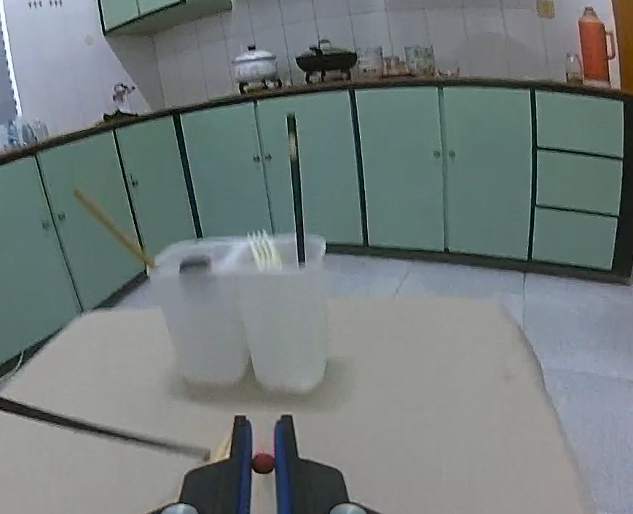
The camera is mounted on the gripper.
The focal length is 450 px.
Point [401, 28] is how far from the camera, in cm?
Roughly 207.6 cm
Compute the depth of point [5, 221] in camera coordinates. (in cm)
Roughly 132.7 cm
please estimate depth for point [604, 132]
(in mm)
Roughly 1408 mm
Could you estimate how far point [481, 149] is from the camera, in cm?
Roughly 166.0 cm
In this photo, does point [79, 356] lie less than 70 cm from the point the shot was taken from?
Yes
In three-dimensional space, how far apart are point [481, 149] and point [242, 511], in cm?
Roughly 178.8 cm
